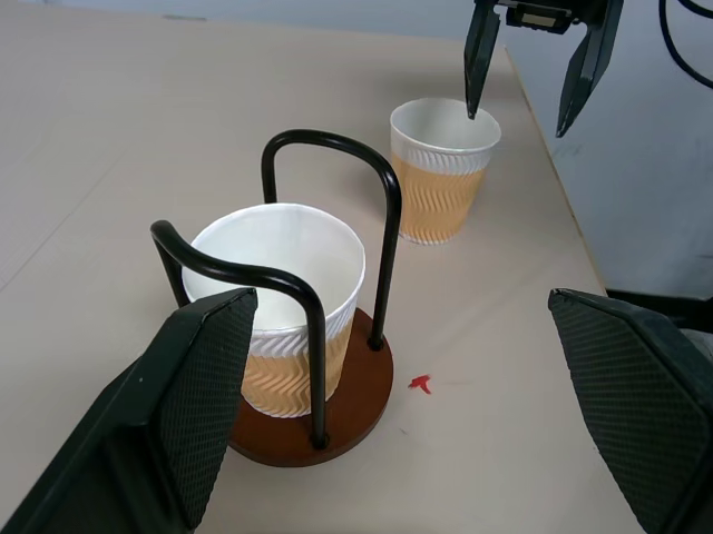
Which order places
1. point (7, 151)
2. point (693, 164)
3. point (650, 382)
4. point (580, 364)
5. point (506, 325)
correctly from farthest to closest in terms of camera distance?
point (693, 164), point (7, 151), point (506, 325), point (580, 364), point (650, 382)

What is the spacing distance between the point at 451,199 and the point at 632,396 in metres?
0.234

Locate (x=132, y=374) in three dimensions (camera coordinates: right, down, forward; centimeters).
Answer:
(-3.4, 1.6, 6.5)

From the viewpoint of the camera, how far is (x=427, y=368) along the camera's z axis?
255mm

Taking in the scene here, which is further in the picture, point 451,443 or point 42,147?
point 42,147

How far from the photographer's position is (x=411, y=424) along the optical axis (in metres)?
0.232

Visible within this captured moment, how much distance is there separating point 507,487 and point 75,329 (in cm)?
25.6

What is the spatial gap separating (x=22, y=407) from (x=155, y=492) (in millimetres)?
223

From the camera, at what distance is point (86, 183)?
35.6 cm

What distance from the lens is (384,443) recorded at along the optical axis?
22.5cm

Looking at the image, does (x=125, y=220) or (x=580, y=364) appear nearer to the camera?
(x=580, y=364)

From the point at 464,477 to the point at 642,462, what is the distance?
15.9cm

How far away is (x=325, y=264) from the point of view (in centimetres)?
20.0

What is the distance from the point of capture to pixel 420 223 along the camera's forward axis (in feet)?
1.031

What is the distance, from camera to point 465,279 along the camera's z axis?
1.005 ft

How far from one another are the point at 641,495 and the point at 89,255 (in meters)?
0.330

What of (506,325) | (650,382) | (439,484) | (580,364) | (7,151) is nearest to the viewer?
(650,382)

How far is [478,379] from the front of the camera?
9.89 inches

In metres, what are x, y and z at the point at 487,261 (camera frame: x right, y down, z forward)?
(0.094, -0.006, 0.319)

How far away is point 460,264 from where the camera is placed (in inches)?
12.47

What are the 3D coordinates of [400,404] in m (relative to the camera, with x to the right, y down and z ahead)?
(0.023, 0.074, 0.239)

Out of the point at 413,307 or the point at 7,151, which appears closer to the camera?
the point at 413,307
